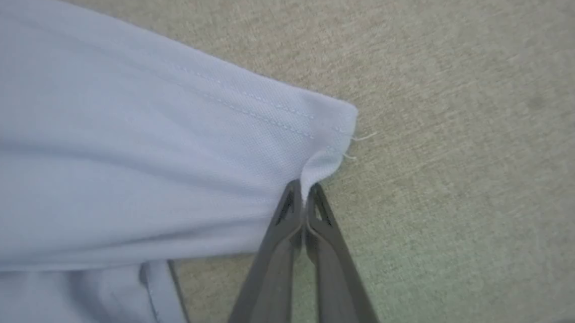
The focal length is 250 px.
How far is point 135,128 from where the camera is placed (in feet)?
0.34

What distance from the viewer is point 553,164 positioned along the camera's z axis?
0.10 meters

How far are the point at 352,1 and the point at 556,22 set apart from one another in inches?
3.52

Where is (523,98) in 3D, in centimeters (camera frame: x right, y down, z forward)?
(9.9, -2.6, 9.8)

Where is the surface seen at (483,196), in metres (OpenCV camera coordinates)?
(0.081, 0.015, 0.098)

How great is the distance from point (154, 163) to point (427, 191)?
0.11 metres

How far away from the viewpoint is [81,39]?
4.22 inches

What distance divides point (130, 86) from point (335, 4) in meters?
0.09

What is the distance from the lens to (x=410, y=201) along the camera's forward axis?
10.1 centimetres

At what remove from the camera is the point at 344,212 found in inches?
4.04

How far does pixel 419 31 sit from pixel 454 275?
0.10 meters

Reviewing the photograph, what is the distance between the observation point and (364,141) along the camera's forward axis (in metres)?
0.10

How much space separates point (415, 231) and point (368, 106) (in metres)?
0.06

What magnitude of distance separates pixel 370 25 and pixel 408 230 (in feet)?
0.28

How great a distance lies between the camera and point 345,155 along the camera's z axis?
10.2 cm

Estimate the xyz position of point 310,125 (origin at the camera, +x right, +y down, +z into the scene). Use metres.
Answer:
(0.009, -0.015, 0.100)

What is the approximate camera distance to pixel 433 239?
9.9cm

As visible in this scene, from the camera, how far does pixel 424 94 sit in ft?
0.33
